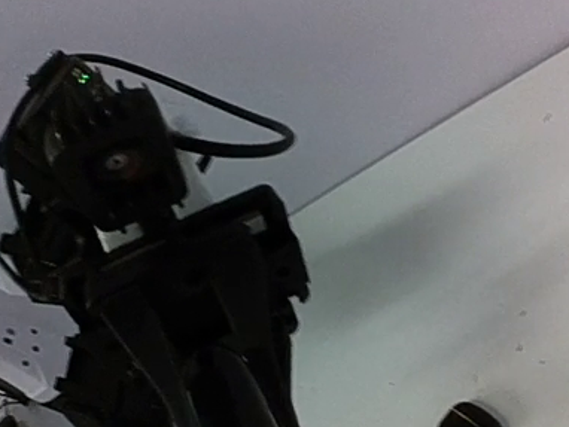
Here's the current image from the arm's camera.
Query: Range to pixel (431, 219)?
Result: 0.550 m
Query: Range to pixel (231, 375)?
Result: 0.150 m
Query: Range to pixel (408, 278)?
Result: 0.517 m
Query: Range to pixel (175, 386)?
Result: 0.161 m
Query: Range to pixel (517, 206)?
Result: 0.500 m
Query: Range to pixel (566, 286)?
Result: 0.417 m
